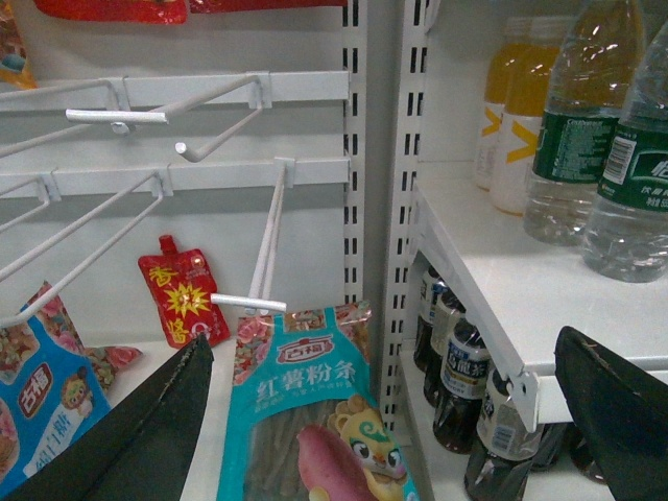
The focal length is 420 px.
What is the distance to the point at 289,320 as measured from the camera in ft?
2.053

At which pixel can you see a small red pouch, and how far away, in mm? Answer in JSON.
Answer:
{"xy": [180, 292], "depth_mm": 583}

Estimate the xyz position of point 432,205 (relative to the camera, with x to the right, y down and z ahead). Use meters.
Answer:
(0.099, -0.063, 0.473)

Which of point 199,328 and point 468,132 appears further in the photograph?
point 199,328

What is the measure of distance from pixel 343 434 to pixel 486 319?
0.702ft

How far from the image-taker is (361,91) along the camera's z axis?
0.505 metres

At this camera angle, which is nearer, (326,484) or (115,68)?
(326,484)

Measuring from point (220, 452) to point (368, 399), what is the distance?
177 mm

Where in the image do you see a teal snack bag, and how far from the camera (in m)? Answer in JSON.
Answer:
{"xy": [314, 418], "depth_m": 0.450}

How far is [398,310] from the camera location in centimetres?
66.5

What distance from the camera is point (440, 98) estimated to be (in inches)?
19.96

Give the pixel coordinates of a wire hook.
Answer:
[266,240]

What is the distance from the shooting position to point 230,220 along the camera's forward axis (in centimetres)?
55.4

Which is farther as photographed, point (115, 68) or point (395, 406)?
point (395, 406)

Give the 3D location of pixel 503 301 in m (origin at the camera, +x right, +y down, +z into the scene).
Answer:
(0.119, 0.031, 0.314)

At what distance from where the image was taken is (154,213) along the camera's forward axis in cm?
53.7

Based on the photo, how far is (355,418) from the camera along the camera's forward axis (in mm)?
454

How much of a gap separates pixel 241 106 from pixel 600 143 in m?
0.362

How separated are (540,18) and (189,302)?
0.528 meters

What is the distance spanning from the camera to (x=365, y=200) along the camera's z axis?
588 mm
